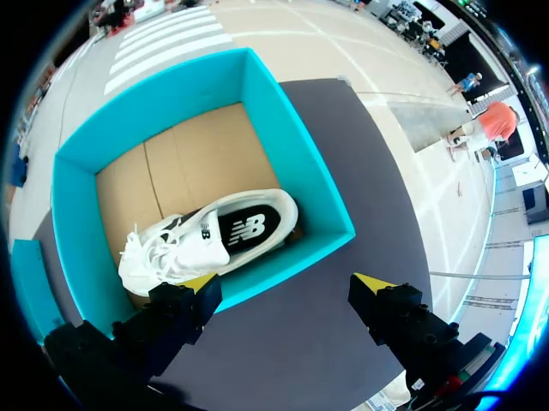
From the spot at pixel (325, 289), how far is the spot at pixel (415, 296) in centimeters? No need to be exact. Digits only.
27
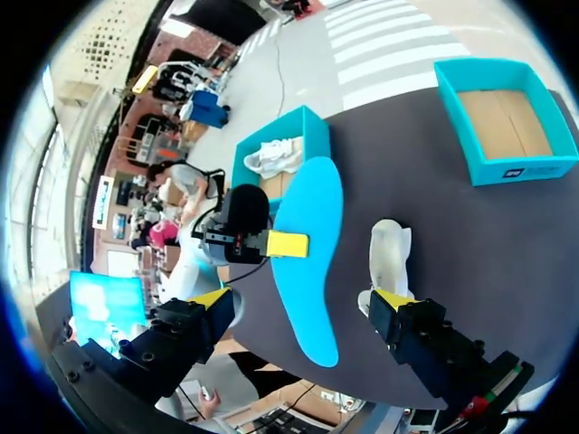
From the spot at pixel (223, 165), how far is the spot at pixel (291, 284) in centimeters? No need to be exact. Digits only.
310
